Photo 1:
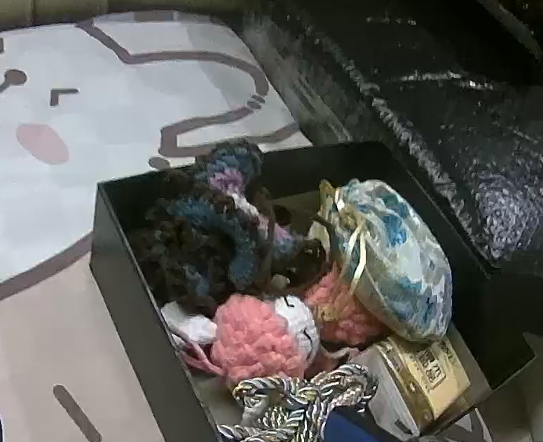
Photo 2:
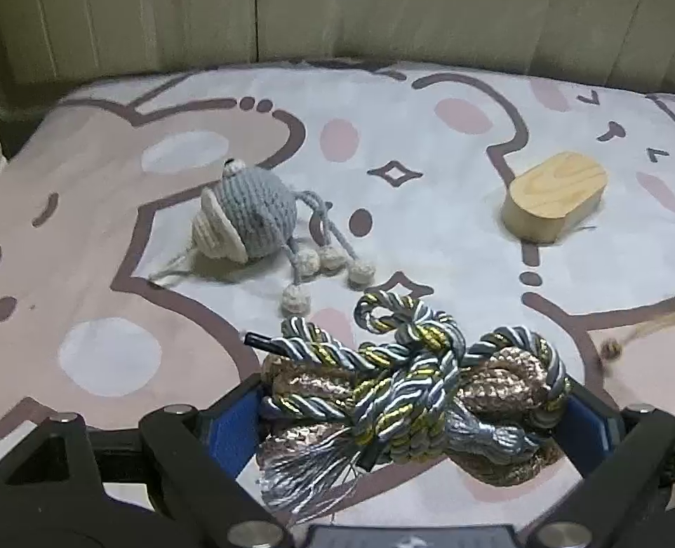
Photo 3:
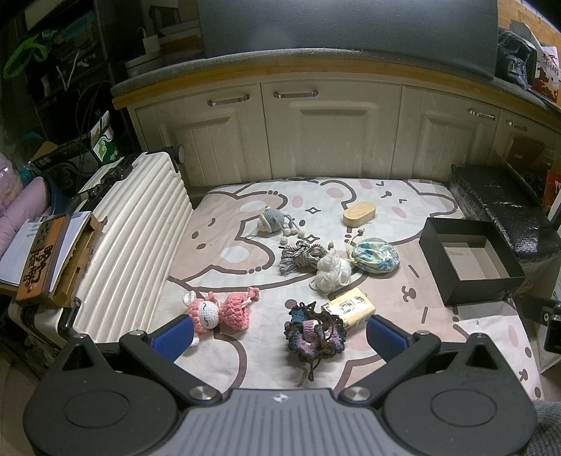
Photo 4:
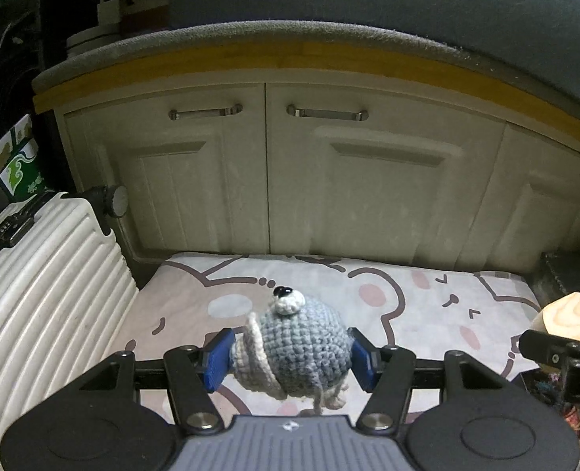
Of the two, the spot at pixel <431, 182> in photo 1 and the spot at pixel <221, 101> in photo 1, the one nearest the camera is the spot at pixel <431, 182> in photo 1.
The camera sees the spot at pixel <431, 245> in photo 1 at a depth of 283 mm.
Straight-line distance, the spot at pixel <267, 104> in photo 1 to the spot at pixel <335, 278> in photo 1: 218 mm.
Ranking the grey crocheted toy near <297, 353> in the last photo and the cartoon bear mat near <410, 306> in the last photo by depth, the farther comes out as the cartoon bear mat.
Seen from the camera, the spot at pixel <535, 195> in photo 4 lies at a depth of 381 mm.
